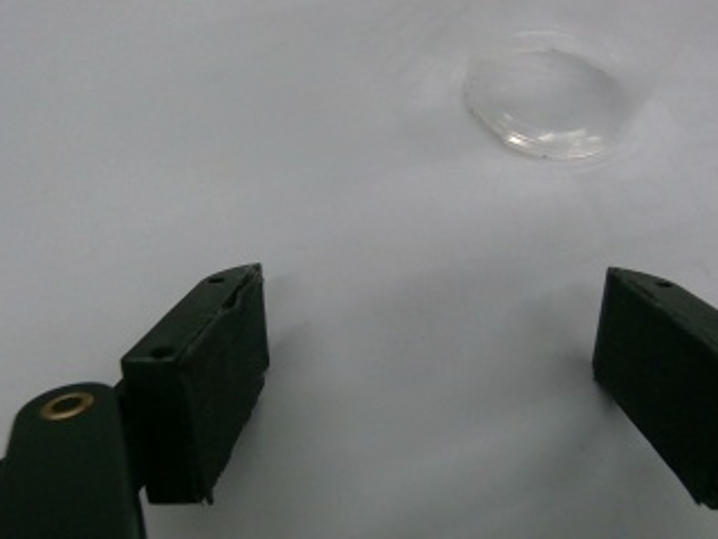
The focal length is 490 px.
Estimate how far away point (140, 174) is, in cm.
13.3
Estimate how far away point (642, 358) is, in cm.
7.6
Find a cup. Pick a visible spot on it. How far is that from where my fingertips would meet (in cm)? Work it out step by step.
Where the fingertips would meet: at (425, 302), depth ≈ 11.4 cm
Cup: at (548, 102), depth ≈ 14.6 cm
Forward = object depth - fingertip depth = 14.6 - 11.4 = 3.2 cm
Right of the fingertips ≈ 4.0 cm
Down from the fingertips ≈ -5.8 cm
Total distance = sqrt(forward^2 + right^2 + down^2) = sqrt(3.2^2 + 4.0^2 + (-5.8)^2) = 7.7 cm
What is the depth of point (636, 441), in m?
0.098
